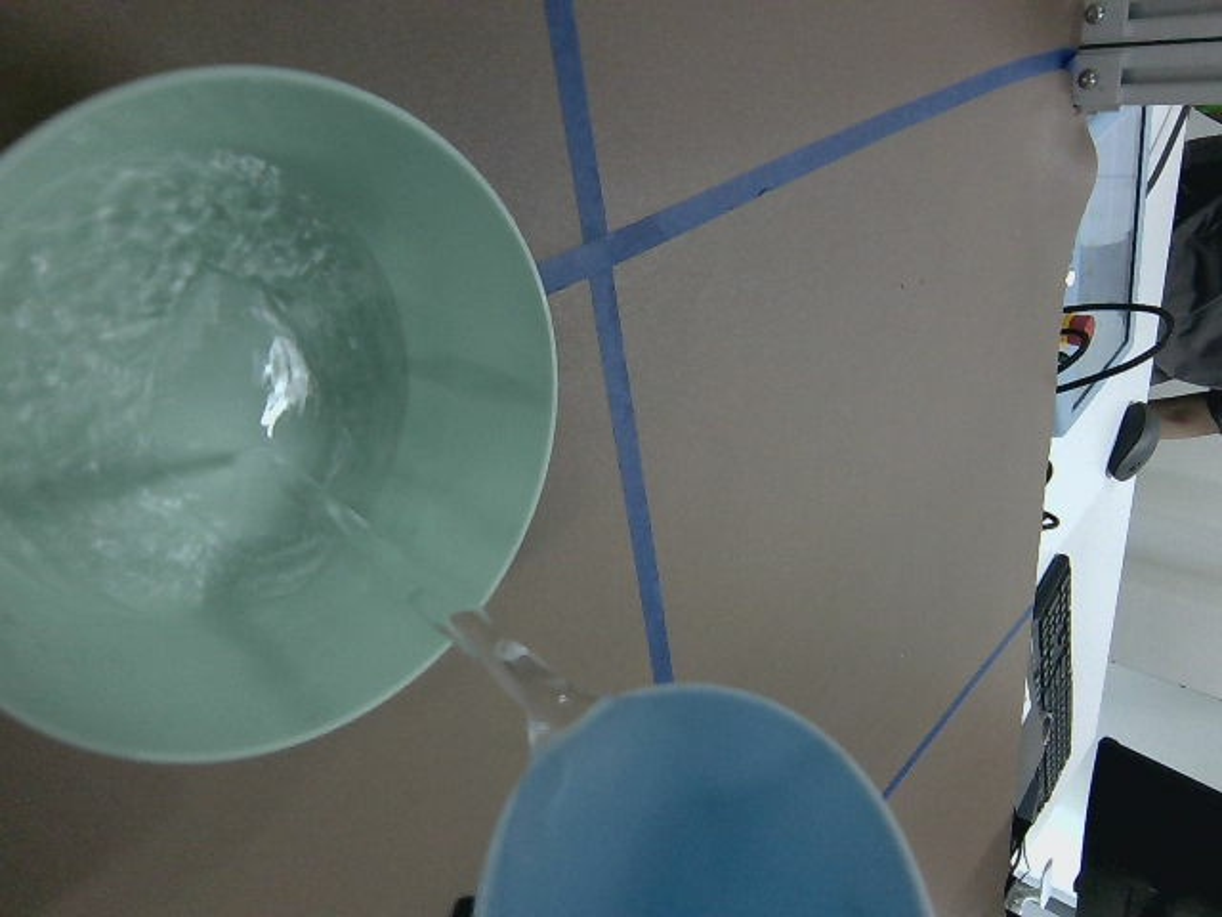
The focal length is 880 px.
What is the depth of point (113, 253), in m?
0.16
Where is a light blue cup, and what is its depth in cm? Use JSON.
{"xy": [697, 801], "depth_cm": 17.2}
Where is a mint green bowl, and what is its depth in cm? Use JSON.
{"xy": [277, 352], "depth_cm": 18.9}
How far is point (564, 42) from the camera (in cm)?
23.0
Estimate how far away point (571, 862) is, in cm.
15.9
